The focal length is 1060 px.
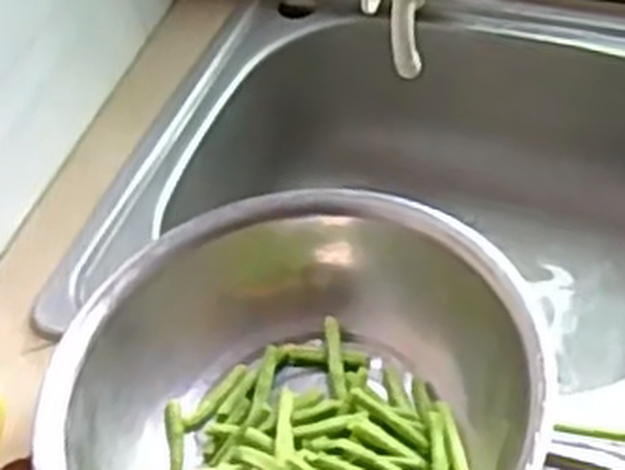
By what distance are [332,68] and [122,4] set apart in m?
0.168

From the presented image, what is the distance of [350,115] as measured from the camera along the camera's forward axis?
0.888m

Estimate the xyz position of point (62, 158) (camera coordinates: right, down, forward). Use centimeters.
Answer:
(-17.7, -5.6, 79.2)

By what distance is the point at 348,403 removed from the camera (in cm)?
58.5

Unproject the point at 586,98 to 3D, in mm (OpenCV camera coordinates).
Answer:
(226, -113, 853)

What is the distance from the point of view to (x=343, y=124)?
891mm

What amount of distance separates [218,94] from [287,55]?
70mm

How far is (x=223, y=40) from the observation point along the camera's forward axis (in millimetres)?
864

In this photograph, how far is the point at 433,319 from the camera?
0.579 meters

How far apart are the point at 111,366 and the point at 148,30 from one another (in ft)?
1.186

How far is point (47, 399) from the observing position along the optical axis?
0.574 meters

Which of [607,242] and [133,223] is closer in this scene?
[133,223]

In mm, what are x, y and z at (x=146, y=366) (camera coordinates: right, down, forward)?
(-90, 72, 603)

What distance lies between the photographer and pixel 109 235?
2.447 ft

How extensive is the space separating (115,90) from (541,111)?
343 millimetres

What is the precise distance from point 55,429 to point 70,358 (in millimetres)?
41

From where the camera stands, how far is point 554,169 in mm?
887

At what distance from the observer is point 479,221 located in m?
0.856

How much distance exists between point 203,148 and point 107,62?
10.6 cm
